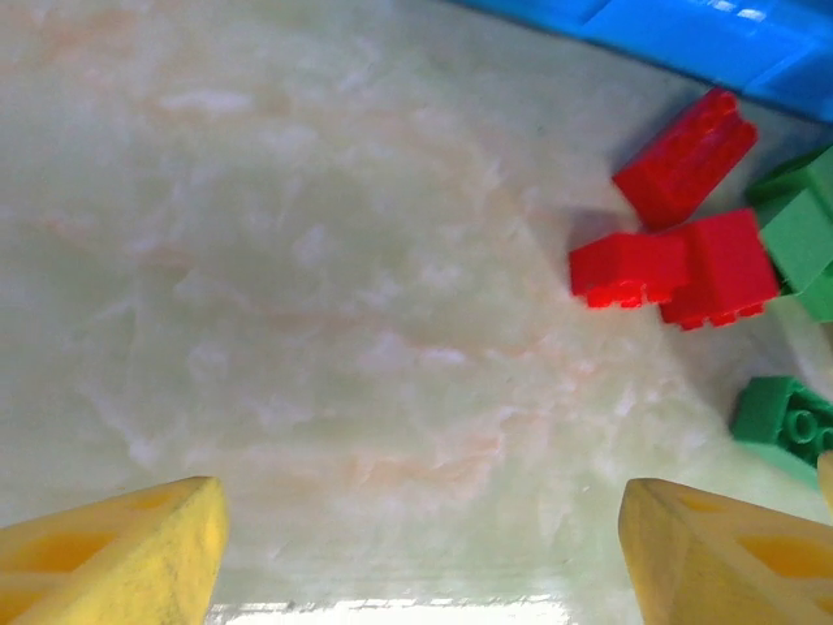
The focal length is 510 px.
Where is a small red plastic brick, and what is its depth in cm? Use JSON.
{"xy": [686, 162], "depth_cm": 21.6}
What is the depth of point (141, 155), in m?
0.171
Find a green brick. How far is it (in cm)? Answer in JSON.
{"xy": [782, 423], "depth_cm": 21.2}
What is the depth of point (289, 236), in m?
0.182
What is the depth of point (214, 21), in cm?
18.4
